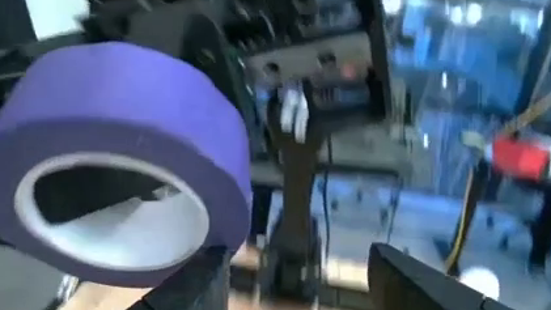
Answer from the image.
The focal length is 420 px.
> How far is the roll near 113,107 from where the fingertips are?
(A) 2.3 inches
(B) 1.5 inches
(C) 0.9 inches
A
